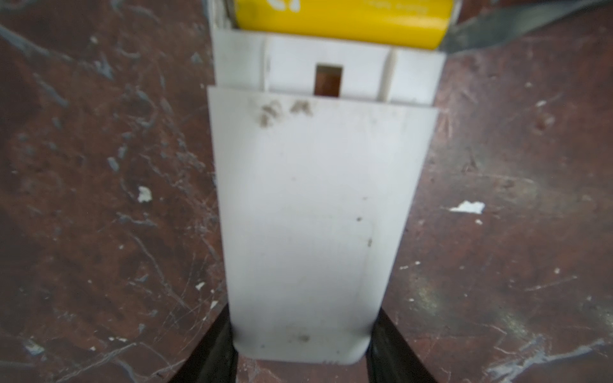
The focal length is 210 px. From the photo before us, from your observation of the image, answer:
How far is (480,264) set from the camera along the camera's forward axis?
0.275 feet

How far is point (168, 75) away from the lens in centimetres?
6.1

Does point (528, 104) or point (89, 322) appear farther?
point (89, 322)

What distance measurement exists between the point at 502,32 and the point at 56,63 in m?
0.120

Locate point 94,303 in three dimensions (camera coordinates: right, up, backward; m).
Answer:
(-0.098, -0.049, -0.100)

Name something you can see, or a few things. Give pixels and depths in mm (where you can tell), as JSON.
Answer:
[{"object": "marble table", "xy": [99, 166], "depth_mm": 72}, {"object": "white remote control", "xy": [305, 216]}]

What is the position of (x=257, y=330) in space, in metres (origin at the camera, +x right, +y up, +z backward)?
(-0.017, -0.045, -0.074)

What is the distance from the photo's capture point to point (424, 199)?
2.89 inches

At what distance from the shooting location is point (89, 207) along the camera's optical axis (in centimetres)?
7.9

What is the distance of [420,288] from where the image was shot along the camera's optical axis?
0.090 m

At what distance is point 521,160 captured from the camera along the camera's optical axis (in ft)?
0.220

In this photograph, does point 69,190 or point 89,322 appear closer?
point 69,190

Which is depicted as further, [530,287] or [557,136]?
[530,287]

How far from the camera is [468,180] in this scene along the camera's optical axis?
0.231 ft

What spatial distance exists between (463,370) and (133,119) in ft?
0.585

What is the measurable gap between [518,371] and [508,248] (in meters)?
0.080

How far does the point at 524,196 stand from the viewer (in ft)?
0.236

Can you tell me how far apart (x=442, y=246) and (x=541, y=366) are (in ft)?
0.317
